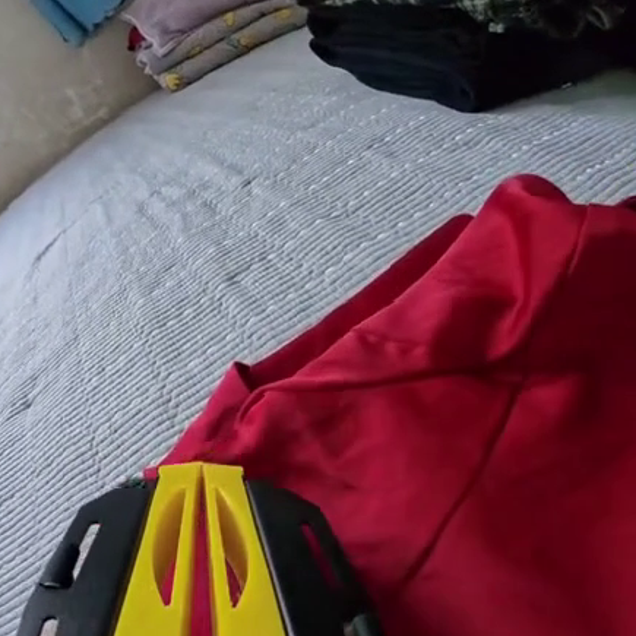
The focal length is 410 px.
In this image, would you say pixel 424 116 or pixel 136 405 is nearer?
pixel 136 405

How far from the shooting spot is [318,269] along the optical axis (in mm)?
401

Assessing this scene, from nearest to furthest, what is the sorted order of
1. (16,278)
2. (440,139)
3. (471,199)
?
(471,199) → (440,139) → (16,278)

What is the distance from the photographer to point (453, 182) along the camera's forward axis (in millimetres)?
436

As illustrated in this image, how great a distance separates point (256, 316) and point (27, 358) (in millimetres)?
396

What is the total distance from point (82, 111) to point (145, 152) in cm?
124.5

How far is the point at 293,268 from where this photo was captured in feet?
1.376

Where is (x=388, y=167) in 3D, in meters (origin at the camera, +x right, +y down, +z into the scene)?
(0.088, -0.181, 0.501)

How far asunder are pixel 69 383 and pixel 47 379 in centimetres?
6.5

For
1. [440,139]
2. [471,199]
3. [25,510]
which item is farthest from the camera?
[440,139]

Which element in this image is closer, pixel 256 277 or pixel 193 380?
pixel 193 380

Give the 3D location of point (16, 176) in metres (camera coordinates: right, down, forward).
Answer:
(-1.446, -0.857, 1.753)

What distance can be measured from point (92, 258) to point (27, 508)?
0.474m

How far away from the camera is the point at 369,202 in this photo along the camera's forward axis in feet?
1.507

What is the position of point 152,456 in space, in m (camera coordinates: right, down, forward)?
(-0.130, 0.106, 0.294)

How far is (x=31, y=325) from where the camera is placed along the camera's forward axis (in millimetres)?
589

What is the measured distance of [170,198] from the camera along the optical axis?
690 millimetres

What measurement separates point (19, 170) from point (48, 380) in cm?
194.8

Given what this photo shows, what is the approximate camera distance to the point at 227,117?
0.926 meters

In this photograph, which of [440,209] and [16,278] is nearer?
[440,209]

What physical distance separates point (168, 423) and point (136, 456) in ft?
0.130

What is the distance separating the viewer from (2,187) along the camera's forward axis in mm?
1727

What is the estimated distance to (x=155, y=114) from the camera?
1.370 metres
